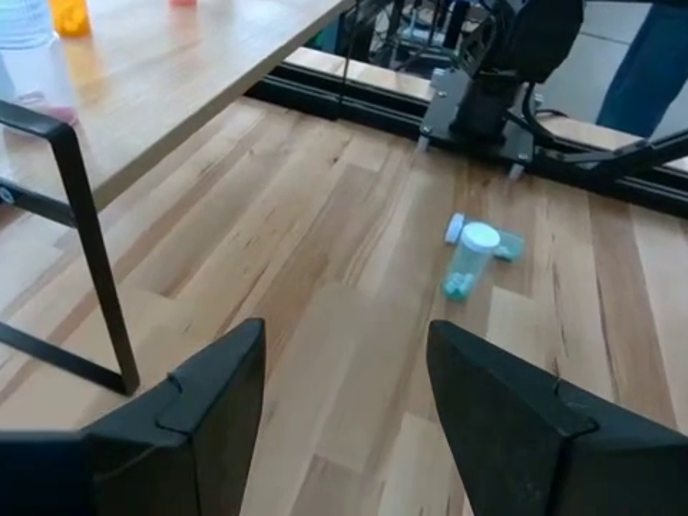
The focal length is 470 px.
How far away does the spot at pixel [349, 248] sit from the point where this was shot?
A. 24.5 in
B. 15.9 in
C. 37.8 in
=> B
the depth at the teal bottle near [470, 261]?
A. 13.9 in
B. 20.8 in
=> A
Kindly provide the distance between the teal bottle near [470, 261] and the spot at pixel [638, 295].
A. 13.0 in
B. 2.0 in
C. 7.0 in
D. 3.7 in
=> C
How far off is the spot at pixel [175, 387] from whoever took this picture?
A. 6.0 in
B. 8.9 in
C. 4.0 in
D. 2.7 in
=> D
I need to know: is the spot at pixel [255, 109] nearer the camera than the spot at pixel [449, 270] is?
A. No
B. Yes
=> A
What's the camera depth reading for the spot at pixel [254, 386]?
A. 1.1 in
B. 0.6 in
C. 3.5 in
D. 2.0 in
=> C
